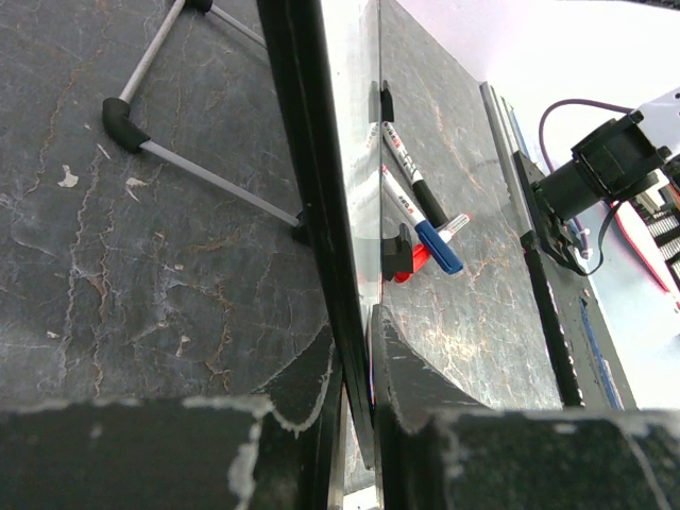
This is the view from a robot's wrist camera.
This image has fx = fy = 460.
please estimate depth for point <579, 34>
Report lengths in cm. Roughly is fine.
about 72 cm

please estimate depth for point <562, 196>
Report lengths in cm. Roughly is fine.
about 55 cm

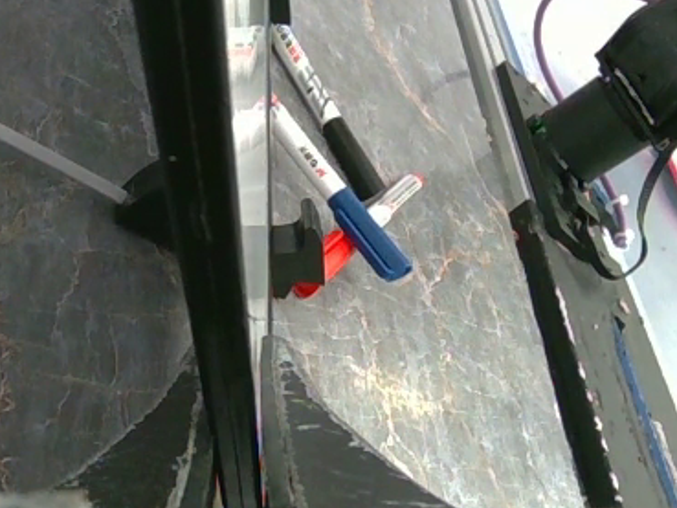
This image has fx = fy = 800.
please estimate depth for point <617, 175>
Report lengths in cm. Roughly is fine.
about 71 cm

please estimate depth for point <496, 494>
Report lengths in cm. Roughly is fine.
about 32 cm

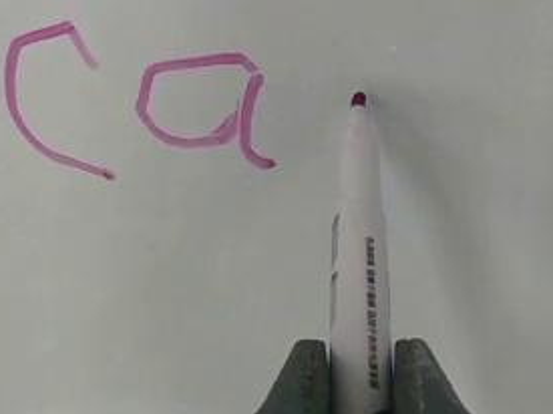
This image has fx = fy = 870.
please estimate depth for point <183, 224>
Report lengths in cm. Roughly is fine.
about 22 cm

please estimate depth for point <419, 304>
Report lengths in cm. Roughly is fine.
about 22 cm

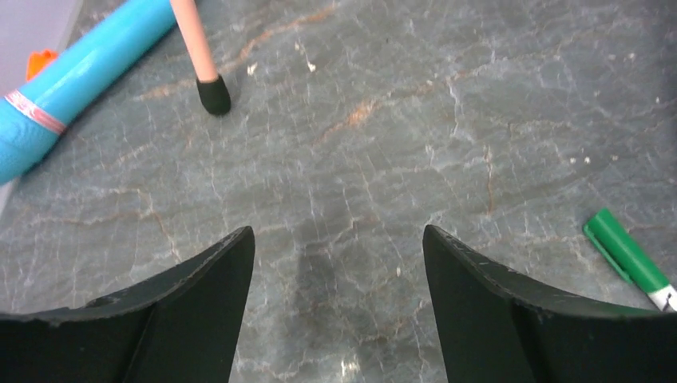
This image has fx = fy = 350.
please estimate depth for point <47, 262>
Report lengths in cm. Roughly is fine.
about 23 cm

please estimate depth for point <113, 105>
Report lengths in cm. Roughly is fine.
about 28 cm

